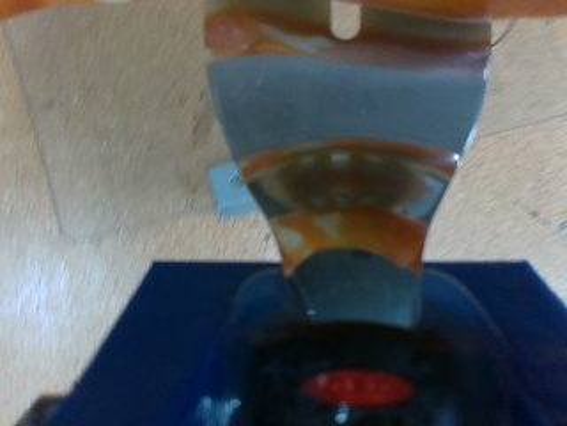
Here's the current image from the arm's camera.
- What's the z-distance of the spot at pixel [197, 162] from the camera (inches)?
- 13.0 inches.
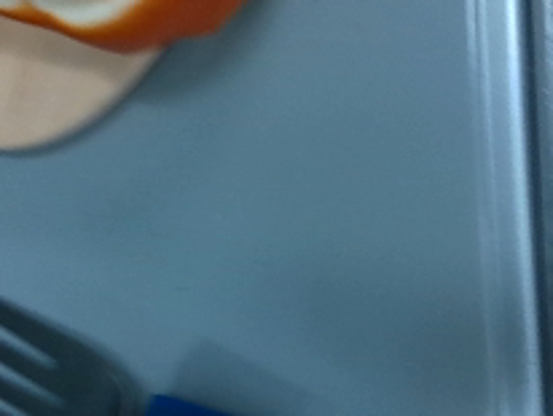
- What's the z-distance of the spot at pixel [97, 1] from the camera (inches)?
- 6.7 inches.
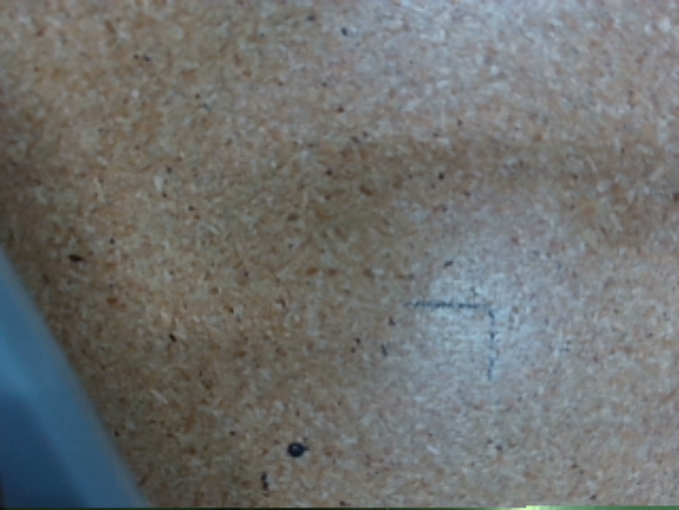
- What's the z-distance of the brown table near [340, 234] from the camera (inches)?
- 4.9 inches.
